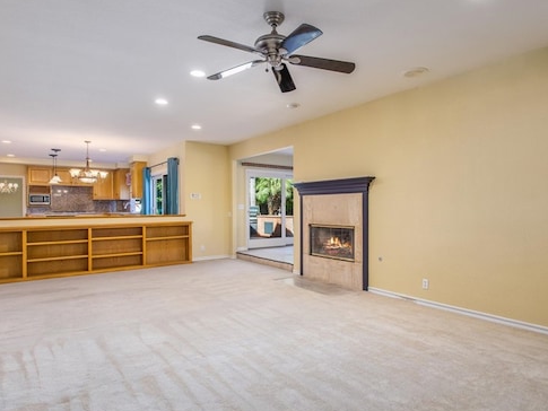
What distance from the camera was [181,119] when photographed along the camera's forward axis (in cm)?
613

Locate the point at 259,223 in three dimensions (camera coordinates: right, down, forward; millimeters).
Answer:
(-362, 472, 9475)

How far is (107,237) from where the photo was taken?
276 inches

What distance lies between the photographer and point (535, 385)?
2185 millimetres

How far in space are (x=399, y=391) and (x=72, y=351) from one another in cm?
261

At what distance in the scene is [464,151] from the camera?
3748 millimetres

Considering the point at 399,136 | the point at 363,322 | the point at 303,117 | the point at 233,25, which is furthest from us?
the point at 303,117

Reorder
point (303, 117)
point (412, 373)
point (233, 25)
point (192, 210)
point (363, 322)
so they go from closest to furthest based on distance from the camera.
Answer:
point (412, 373), point (233, 25), point (363, 322), point (303, 117), point (192, 210)

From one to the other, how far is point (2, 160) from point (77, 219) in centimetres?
538

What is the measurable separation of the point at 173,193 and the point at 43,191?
5.16 metres

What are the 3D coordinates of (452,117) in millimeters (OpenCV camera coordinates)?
(2022, -989, 3878)

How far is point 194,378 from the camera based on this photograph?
2.50 meters

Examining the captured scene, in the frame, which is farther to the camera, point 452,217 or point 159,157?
point 159,157

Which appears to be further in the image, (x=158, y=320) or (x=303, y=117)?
(x=303, y=117)

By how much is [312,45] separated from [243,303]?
9.87 feet

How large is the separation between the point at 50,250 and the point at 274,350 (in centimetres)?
536

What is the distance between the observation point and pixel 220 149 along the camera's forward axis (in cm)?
859

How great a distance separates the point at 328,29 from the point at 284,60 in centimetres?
49

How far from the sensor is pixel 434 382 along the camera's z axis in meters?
2.30

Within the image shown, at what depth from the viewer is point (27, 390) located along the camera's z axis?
2.43 meters

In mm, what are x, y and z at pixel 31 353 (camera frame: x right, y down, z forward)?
(-1964, 1215, 3044)

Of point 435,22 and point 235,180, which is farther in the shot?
point 235,180

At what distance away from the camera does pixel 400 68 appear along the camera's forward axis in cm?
371
